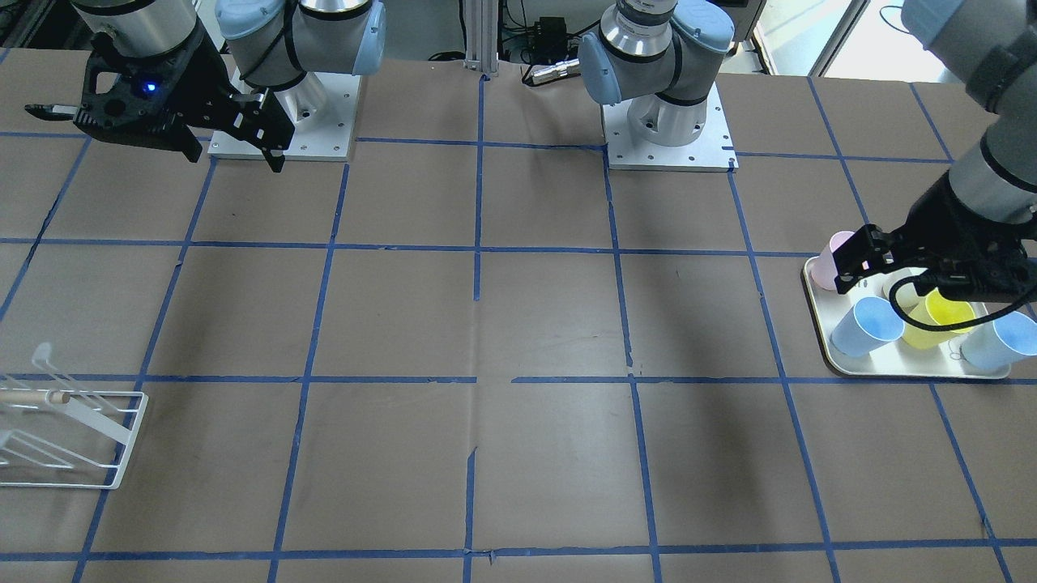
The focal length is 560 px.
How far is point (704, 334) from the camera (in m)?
0.911
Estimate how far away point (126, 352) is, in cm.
85.1
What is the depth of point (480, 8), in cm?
107.4
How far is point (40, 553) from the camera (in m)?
0.709
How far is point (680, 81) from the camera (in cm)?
96.3
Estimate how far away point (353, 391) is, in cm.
83.3
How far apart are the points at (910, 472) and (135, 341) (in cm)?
116.3
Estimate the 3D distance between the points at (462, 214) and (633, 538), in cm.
58.8
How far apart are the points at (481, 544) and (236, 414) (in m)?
0.396
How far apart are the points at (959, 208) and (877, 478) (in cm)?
48.7
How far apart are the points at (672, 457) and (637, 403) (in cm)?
9.1
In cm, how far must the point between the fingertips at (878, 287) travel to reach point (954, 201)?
16.7
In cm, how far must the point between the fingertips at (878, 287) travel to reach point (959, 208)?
17.0
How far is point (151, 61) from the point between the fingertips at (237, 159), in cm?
17.3
